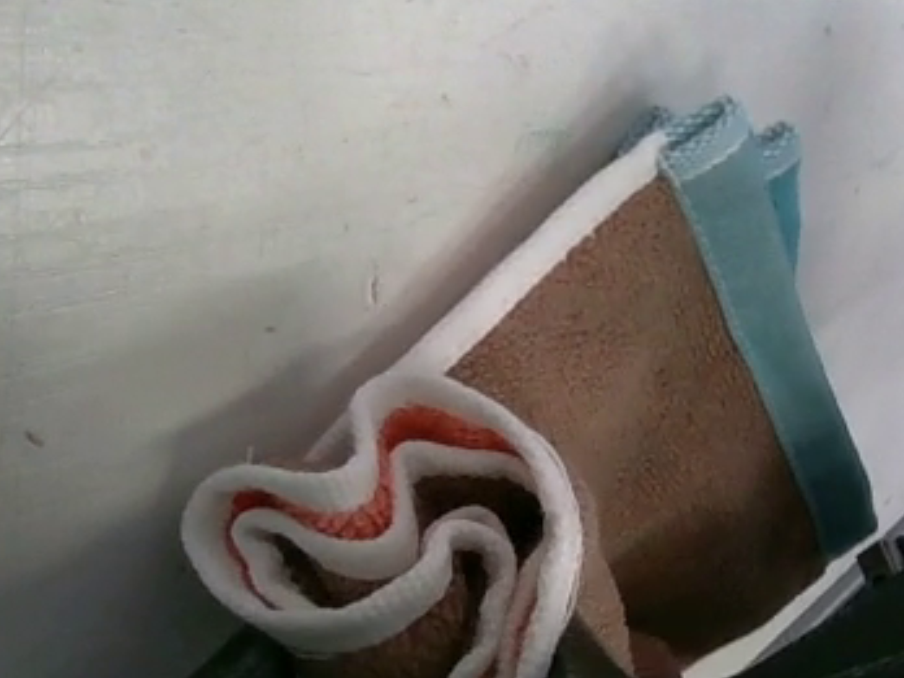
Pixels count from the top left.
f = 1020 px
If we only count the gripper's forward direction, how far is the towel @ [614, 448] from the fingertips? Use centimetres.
3.2 cm ahead.
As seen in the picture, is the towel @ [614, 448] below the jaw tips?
No.
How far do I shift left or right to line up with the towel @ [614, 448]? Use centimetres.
My estimate is 3.1 cm to the right.
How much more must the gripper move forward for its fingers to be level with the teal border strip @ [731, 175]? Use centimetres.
Approximately 5.7 cm.
